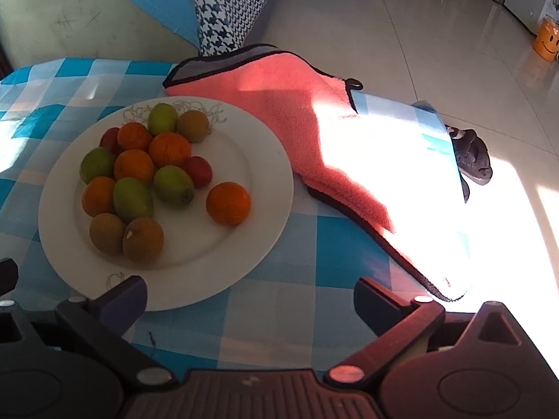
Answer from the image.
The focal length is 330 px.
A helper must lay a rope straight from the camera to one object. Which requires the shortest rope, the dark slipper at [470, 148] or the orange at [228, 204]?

the orange

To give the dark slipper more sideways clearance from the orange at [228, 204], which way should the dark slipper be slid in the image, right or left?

right

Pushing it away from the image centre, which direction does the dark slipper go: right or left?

right

